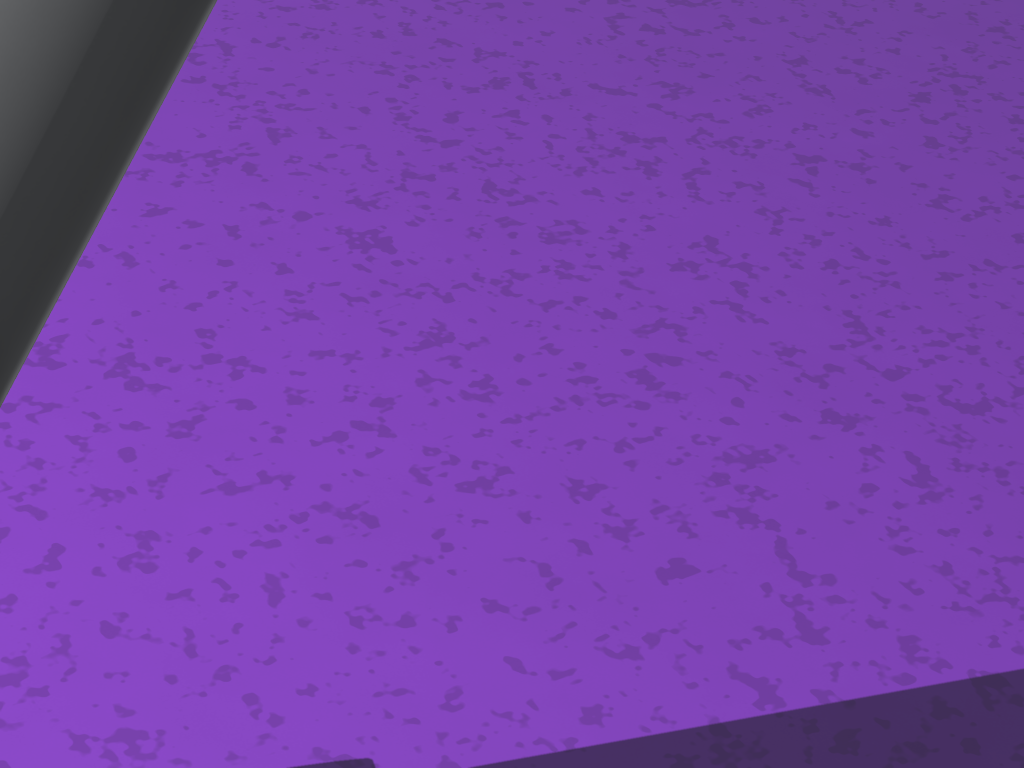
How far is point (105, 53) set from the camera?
44.7cm

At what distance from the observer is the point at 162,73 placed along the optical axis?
1.509 ft

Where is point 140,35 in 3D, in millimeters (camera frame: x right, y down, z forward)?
(-71, -67, 448)

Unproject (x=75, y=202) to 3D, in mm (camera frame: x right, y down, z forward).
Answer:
(-87, -36, 465)

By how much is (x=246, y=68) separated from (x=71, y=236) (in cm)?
58.7

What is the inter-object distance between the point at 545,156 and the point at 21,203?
55.5cm

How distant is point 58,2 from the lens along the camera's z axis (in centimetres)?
44.0

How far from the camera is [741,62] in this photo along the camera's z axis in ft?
3.615

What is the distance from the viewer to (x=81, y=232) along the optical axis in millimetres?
474

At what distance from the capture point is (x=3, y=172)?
0.454 metres

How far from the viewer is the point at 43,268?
1.548 feet

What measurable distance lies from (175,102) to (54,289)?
0.544 meters

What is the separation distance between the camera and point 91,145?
1.502 ft

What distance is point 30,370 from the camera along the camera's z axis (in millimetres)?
819

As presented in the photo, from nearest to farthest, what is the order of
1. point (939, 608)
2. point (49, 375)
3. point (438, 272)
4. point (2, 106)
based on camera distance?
point (2, 106) → point (939, 608) → point (49, 375) → point (438, 272)

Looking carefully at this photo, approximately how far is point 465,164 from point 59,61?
0.545 metres

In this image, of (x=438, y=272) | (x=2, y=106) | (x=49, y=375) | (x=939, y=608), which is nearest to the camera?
(x=2, y=106)

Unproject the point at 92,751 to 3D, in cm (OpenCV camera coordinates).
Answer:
(-11.8, 10.3, 65.5)

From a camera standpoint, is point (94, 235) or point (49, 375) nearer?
point (49, 375)

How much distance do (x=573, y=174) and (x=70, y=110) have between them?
0.548 metres

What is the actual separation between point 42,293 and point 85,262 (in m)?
0.416

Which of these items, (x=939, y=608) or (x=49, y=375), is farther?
(x=49, y=375)
